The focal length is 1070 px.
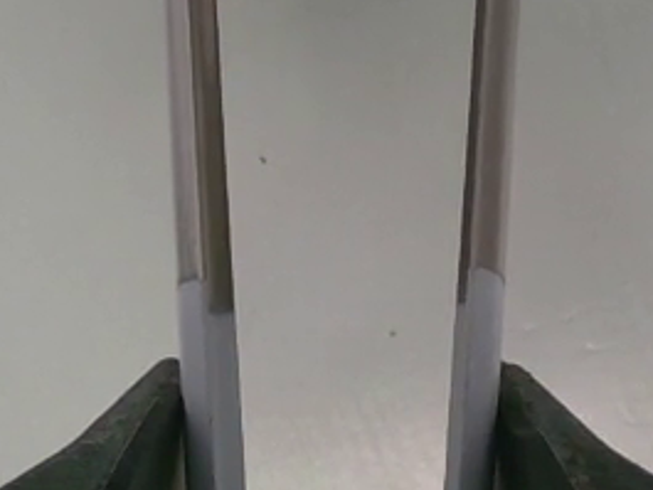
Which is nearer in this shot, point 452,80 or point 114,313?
point 452,80

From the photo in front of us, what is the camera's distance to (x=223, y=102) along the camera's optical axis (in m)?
0.224

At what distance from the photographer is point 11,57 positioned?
0.760ft

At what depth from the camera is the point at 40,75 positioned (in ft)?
0.759

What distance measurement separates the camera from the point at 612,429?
223 millimetres

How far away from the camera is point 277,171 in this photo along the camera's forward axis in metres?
0.225

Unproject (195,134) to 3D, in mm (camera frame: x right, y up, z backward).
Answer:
(-27, 23, -226)

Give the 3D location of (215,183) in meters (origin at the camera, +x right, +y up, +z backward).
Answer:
(-0.024, 0.013, -0.228)

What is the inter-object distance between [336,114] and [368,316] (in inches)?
1.72

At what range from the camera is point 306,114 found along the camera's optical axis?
8.68 inches

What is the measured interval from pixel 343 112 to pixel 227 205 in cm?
3.3

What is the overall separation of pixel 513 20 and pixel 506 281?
53 millimetres

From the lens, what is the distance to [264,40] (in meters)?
0.219

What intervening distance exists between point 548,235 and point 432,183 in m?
0.026

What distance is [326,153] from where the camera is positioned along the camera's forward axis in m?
0.222

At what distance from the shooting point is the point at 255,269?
0.232 meters

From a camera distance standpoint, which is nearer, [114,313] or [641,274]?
[641,274]

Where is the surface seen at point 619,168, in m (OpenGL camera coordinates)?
(0.058, 0.015, -0.210)

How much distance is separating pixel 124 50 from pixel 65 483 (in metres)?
0.144

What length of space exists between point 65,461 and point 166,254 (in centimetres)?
13.3
